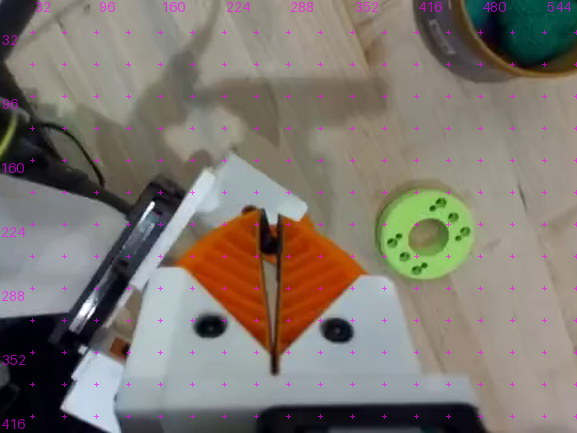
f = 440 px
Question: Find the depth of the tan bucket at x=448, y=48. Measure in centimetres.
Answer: Around 35.0 cm

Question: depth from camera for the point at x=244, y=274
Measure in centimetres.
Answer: Around 13.9 cm

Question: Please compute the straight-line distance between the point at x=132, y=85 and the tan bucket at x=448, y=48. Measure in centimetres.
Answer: Around 26.5 cm

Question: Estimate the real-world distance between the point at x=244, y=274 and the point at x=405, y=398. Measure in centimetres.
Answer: Around 6.1 cm

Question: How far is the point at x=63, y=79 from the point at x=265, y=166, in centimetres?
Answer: Around 19.4 cm

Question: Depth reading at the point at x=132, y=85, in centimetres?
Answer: Around 38.0 cm

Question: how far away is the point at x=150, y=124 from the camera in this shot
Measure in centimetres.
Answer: Around 39.0 cm

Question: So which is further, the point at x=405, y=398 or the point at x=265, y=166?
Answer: The point at x=265, y=166

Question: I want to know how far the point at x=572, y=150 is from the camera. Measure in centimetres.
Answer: Around 42.7 cm

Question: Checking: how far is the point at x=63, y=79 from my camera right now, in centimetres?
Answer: Around 37.4 cm

